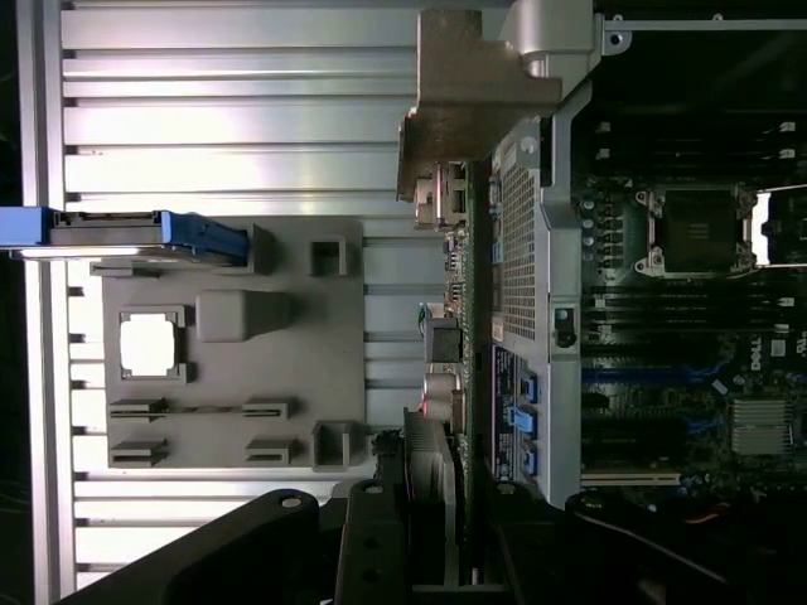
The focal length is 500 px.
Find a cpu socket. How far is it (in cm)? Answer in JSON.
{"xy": [699, 223], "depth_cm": 39.6}
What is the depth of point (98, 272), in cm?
37.6
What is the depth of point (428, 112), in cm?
9.1
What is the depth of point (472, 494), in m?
0.112
